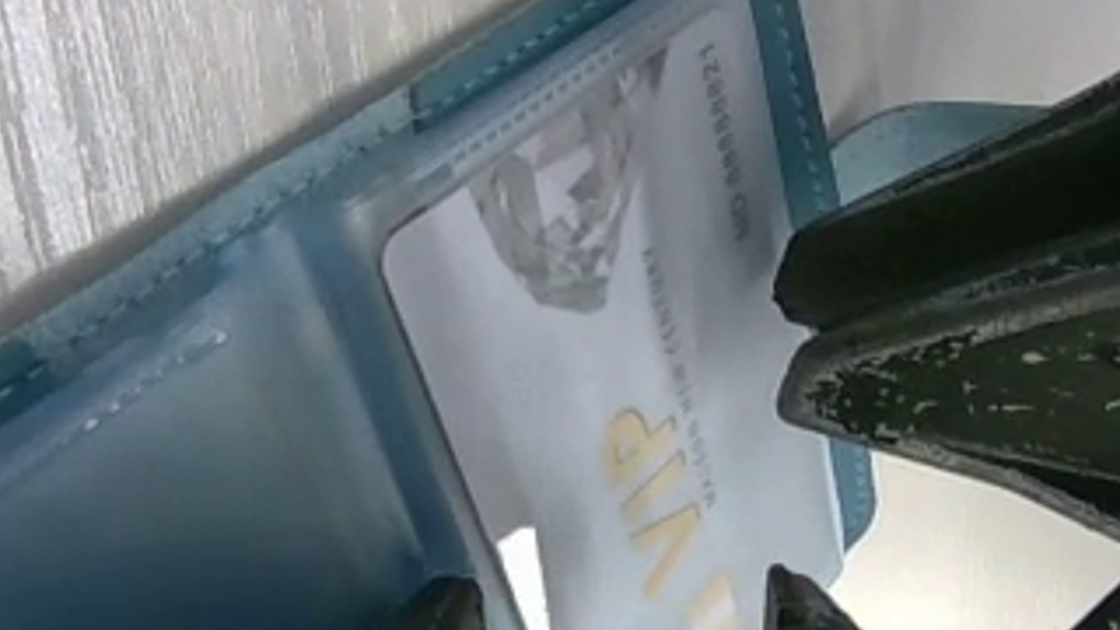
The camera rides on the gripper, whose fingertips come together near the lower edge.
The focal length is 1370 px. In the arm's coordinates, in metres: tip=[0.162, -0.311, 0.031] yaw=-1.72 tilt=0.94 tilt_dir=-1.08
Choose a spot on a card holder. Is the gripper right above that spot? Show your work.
Card holder: pixel (477, 323)
Where the gripper would land: (535, 572)
Gap right in the picture ≈ -0.008 m
Gap up in the picture ≈ 0.031 m
Picture right, in the arm's axes = (cos(yaw), sin(yaw)) = (cos(-1.72), sin(-1.72)) = (-0.149, -0.989)
Picture up, in the arm's axes = (-sin(yaw), cos(yaw)) = (0.989, -0.149)
Move = gap right * picture right + gap up * picture up = -0.008 * (-0.149, -0.989) + 0.031 * (0.989, -0.149) = (0.032, 0.003) m
New position = tip + move = (0.162, -0.311) + (0.032, 0.003) = (0.194, -0.308) m
Length of the move = sqrt(0.032^2 + 0.003^2) = 0.032 m
Lined up (within 0.02 m)? 0.032 >= 0.02, so no
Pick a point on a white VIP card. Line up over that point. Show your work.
White VIP card: pixel (579, 292)
Where the gripper would land: (535, 572)
Gap right in the picture ≈ 0.007 m
Gap up in the picture ≈ 0.031 m
Picture right, in the arm's axes = (cos(yaw), sin(yaw)) = (cos(-1.72), sin(-1.72)) = (-0.149, -0.989)
Picture up, in the arm's axes = (-sin(yaw), cos(yaw)) = (0.989, -0.149)
Move = gap right * picture right + gap up * picture up = 0.007 * (-0.149, -0.989) + 0.031 * (0.989, -0.149) = (0.030, -0.012) m
New position = tip + move = (0.162, -0.311) + (0.030, -0.012) = (0.192, -0.323) m
Length of the move = sqrt(0.030^2 + (-0.012)^2) = 0.032 m
Lined up before the move (within 0.02 m)? 0.032 >= 0.02, so no
